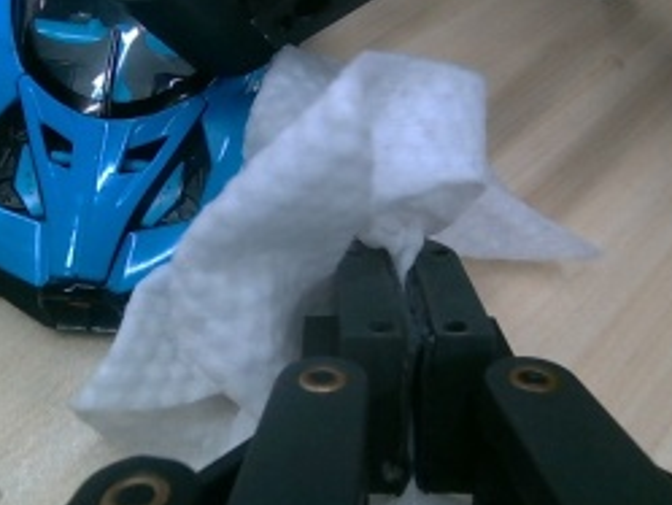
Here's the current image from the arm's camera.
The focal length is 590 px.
Q: between pixel column 449, row 401 and pixel column 41, row 6 which is further from camera
A: Pixel column 41, row 6
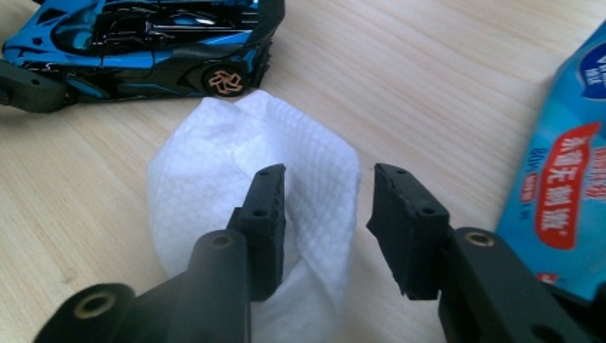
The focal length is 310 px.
Q: between the wipe at pixel column 207, row 159 and pixel column 289, row 303 which is further from camera
A: The wipe at pixel column 207, row 159
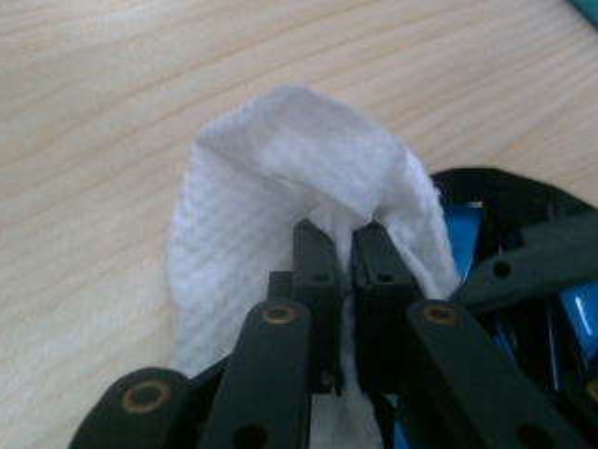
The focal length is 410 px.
Q: between pixel column 290, row 191 and pixel column 425, row 100 which is further from camera
A: Pixel column 425, row 100
